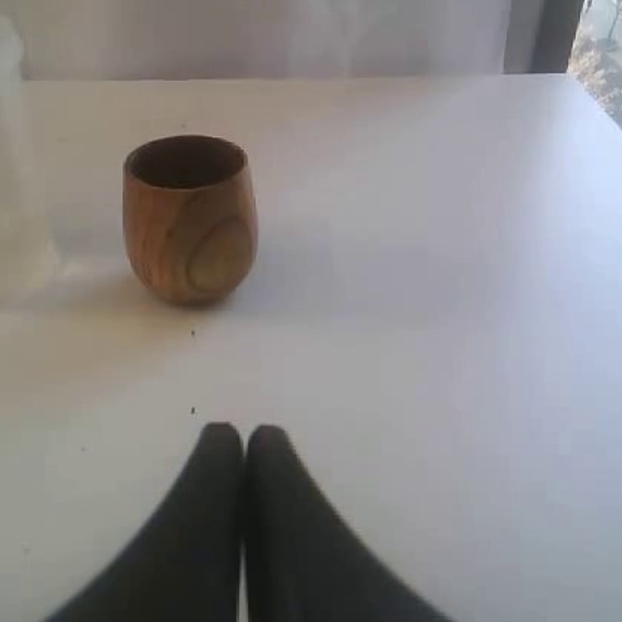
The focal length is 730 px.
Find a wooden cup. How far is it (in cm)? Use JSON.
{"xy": [189, 219], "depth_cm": 41.2}
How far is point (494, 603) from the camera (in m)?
0.30
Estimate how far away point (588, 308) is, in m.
0.45
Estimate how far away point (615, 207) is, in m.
0.55
